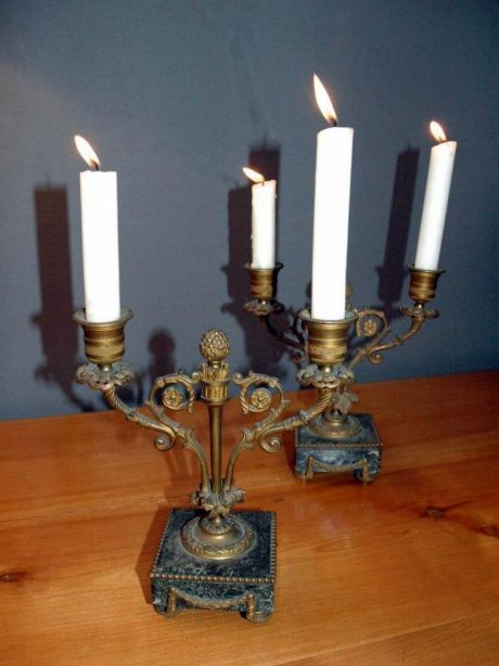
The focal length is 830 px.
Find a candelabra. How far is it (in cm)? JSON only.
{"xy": [210, 526], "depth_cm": 56.0}
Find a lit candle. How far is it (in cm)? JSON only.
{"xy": [331, 212], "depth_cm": 49.8}
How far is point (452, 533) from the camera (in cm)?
61.2
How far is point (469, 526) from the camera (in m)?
0.619
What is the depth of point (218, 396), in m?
0.527
